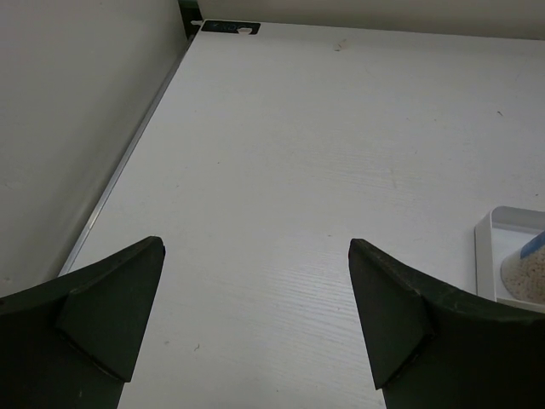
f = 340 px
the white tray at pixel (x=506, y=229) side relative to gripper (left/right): right
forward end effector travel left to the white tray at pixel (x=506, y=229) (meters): 0.139
